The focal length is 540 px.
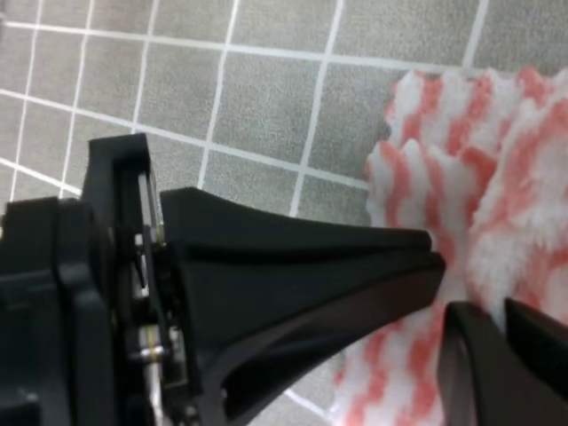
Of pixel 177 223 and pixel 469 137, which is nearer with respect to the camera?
pixel 177 223

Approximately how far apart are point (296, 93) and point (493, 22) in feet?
0.221

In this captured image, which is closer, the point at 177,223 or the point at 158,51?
the point at 177,223

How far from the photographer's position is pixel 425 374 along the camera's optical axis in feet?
0.500

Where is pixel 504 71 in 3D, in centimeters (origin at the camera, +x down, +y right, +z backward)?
(-4.3, 6.3, -14.8)

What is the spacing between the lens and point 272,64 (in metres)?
0.198

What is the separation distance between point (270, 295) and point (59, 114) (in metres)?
0.214

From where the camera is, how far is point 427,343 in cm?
15.2

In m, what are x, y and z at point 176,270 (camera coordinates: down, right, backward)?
(0.009, -0.021, -0.116)

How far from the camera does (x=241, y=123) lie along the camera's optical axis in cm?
20.7

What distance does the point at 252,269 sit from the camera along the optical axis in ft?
0.392

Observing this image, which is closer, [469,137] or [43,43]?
[469,137]

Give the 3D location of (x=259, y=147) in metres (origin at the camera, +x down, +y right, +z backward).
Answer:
(-0.030, -0.006, -0.202)

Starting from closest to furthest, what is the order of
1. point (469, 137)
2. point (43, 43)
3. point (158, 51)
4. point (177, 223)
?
point (177, 223) → point (469, 137) → point (158, 51) → point (43, 43)

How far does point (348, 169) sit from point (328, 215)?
1.7 centimetres

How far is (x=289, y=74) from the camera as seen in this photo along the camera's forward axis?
0.634 feet

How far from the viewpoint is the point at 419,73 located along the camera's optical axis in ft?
0.536

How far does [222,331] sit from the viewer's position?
106 mm

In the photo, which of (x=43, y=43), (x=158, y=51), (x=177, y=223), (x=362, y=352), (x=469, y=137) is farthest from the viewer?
(x=43, y=43)

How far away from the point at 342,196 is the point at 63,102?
174mm

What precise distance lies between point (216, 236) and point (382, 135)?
7.5 centimetres

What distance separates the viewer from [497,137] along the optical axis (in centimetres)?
14.7

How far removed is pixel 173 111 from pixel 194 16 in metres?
0.039
